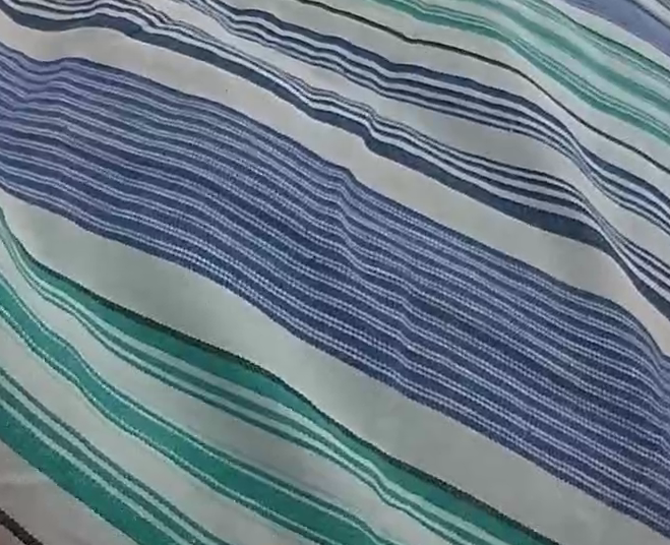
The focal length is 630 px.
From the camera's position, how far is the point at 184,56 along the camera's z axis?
0.174 metres

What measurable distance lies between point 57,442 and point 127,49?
4.55 inches

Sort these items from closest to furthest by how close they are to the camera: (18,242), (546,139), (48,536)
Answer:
1. (48,536)
2. (18,242)
3. (546,139)

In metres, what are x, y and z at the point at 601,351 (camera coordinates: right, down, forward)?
(0.065, 0.018, 0.144)

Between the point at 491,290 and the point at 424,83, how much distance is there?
0.069m

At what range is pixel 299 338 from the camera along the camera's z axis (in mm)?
136

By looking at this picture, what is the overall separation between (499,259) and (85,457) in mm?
106

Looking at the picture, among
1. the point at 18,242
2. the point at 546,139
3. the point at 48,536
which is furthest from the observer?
the point at 546,139

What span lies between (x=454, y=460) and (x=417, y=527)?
1.7cm

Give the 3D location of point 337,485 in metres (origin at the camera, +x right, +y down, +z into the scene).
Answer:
(0.000, 0.042, 0.121)

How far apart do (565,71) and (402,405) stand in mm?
132

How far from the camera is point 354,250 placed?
148 mm

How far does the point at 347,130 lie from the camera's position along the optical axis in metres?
0.167

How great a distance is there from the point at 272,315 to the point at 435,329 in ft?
0.120

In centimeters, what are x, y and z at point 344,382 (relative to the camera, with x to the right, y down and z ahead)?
(0.2, 2.3, 13.2)

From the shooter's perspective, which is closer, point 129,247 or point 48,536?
point 48,536

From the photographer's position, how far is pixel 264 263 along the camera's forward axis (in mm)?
143

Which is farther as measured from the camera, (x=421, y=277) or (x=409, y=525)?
(x=421, y=277)

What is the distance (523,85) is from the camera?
186 millimetres

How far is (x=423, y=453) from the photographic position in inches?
4.99

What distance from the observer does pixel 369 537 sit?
4.57 inches

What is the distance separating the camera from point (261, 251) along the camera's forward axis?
0.475 ft
